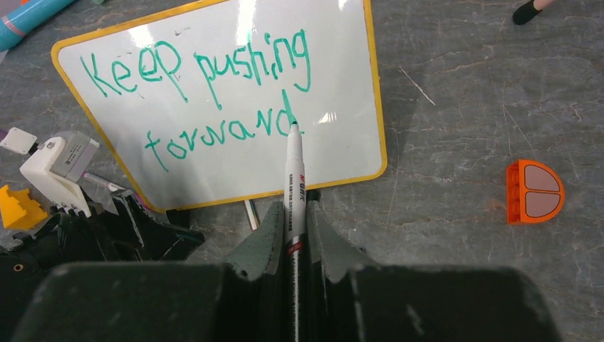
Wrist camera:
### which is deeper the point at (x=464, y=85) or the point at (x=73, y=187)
Checking the point at (x=464, y=85) against the point at (x=73, y=187), the farther from the camera turns out to be the point at (x=464, y=85).

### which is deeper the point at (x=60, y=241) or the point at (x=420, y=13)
Checking the point at (x=60, y=241) against the point at (x=420, y=13), the farther from the camera turns out to be the point at (x=420, y=13).

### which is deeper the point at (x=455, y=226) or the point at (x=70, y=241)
Checking the point at (x=455, y=226) against the point at (x=70, y=241), the farther from the camera turns out to be the point at (x=455, y=226).

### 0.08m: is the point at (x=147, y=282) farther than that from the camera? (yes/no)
no

